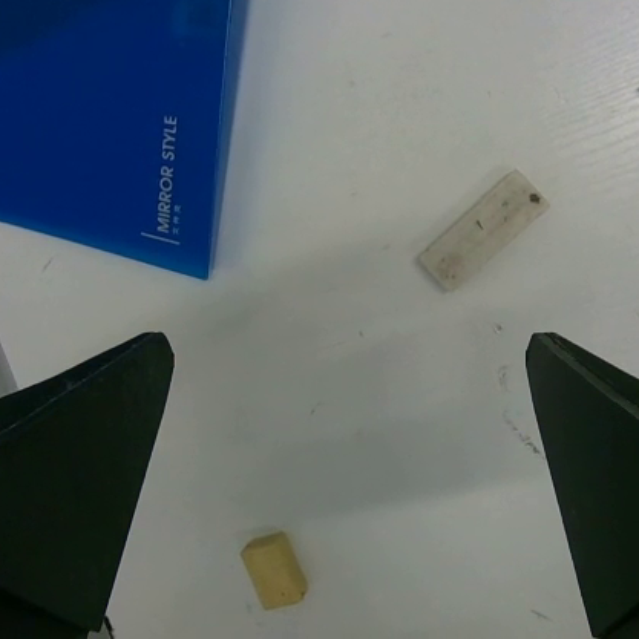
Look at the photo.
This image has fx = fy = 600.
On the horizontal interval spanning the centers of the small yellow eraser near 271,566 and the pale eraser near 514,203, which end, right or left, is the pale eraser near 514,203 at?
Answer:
right
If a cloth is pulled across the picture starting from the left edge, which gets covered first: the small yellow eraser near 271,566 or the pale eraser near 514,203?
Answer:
the small yellow eraser
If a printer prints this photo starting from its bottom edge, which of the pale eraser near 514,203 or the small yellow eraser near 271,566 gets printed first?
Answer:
the small yellow eraser
